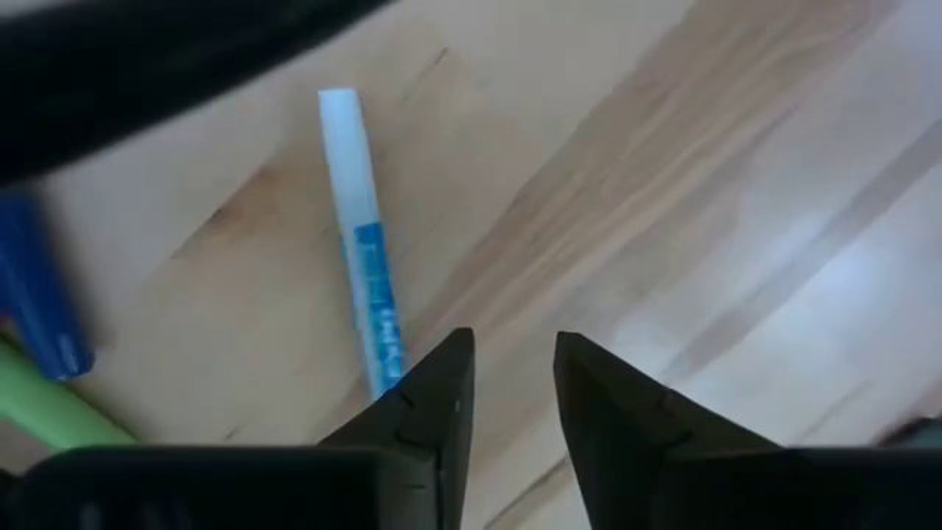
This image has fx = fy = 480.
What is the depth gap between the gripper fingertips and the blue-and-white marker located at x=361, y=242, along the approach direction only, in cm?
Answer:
1.9 centimeters from the fingertips.
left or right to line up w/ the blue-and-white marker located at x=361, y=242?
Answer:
Left, I think.
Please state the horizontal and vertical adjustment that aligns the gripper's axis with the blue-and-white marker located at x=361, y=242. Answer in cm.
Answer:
Shift 3.9 centimeters to the left and 2.1 centimeters up.
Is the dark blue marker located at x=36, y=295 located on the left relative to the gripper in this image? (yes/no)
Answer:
Yes
